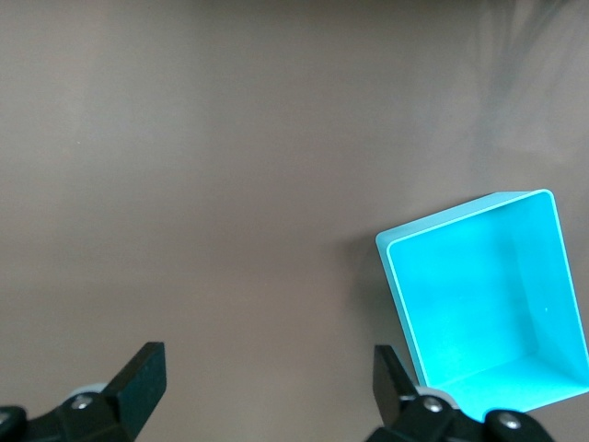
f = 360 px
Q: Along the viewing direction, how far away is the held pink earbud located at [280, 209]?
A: Not found
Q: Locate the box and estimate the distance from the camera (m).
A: [487, 295], 0.604 meters
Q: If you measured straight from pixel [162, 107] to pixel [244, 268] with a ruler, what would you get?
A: 0.278 meters
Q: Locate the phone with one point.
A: Phone not found
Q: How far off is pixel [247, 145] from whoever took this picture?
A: 0.548 meters
